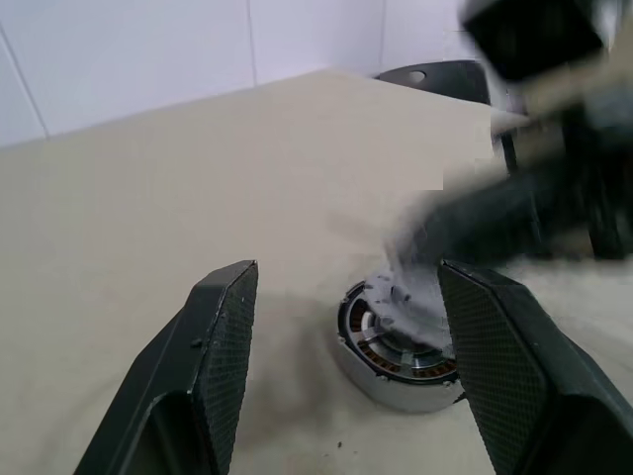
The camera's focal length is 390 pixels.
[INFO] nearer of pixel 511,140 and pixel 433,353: Pixel 511,140
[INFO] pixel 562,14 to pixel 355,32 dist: 32.9 inches
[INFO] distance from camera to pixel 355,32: 34.0 inches
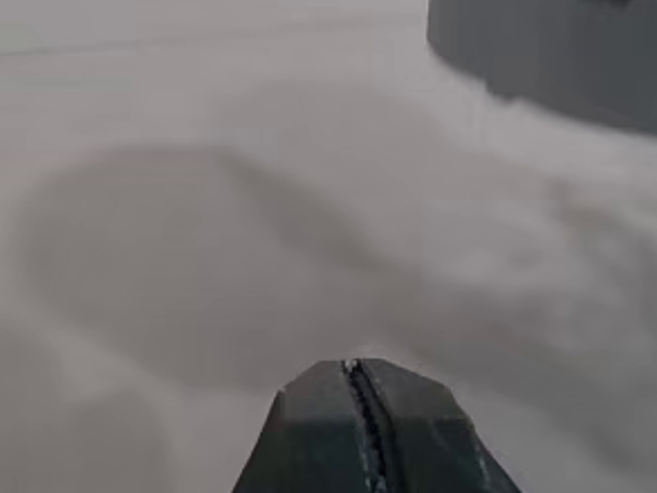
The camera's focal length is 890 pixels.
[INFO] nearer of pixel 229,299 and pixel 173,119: Pixel 229,299
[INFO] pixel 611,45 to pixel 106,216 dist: 5.8 inches
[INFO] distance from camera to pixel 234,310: 8.7 inches
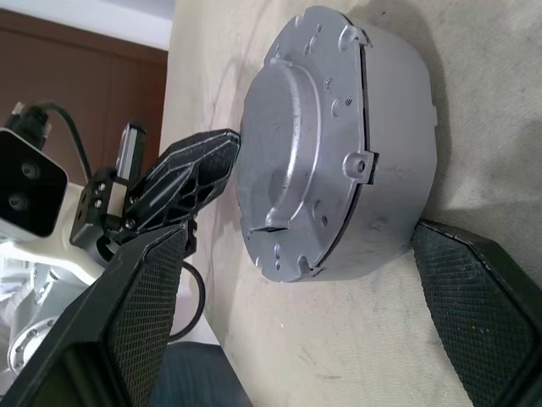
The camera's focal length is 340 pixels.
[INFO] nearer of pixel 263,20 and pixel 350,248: Pixel 350,248
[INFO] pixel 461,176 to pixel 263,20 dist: 7.0 inches
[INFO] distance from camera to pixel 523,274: 2.6 inches
